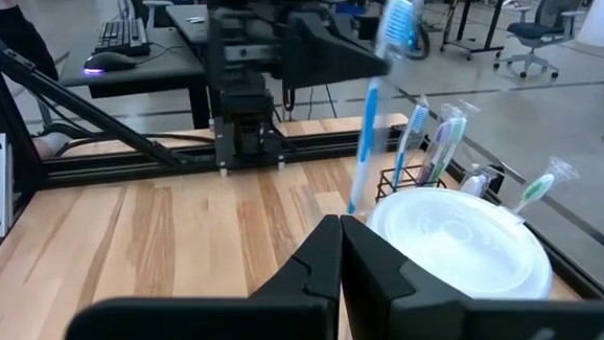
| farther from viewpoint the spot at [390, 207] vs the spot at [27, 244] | spot at [27, 244] |
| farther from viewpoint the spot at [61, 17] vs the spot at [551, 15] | spot at [61, 17] |
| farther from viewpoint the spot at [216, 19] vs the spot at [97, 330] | spot at [216, 19] |
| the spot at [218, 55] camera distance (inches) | 9.6 |
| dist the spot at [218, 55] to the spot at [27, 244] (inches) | 16.9 |
